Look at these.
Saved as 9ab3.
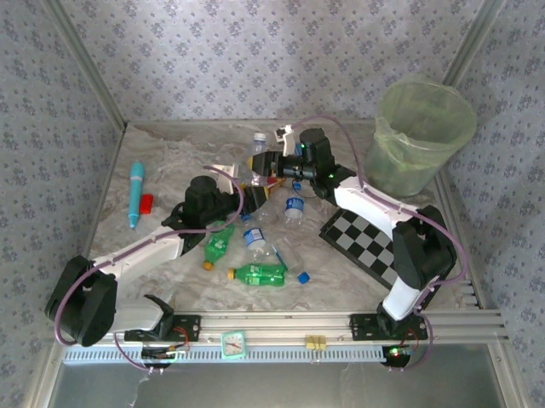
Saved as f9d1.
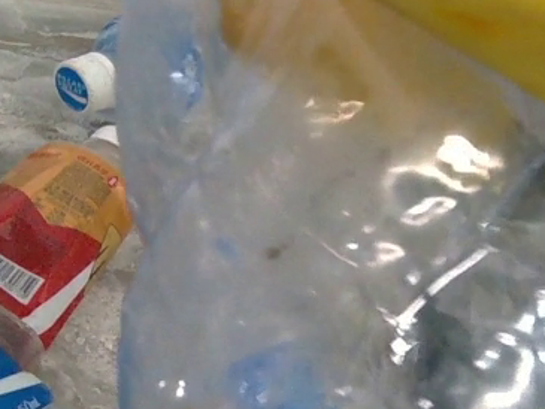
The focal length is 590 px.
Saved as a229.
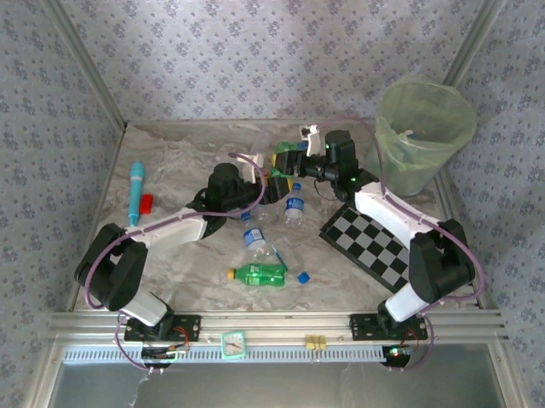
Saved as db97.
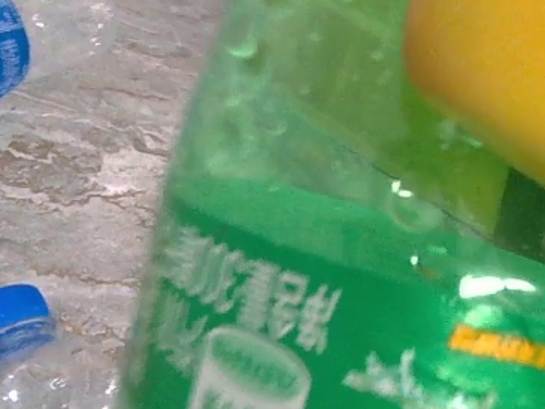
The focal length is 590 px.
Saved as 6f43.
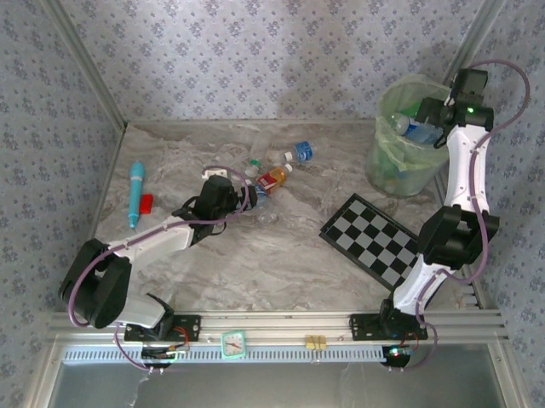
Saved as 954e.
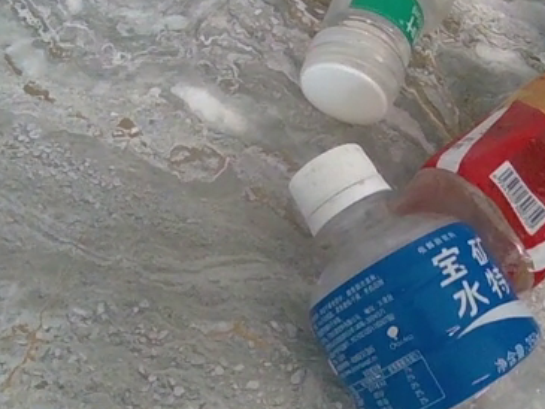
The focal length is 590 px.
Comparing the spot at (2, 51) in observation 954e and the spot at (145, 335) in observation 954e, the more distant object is the spot at (2, 51) in observation 954e.
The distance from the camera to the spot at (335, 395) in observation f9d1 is 7 cm.
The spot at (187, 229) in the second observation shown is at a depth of 7 cm.
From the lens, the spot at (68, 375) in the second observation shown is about 28 cm away.
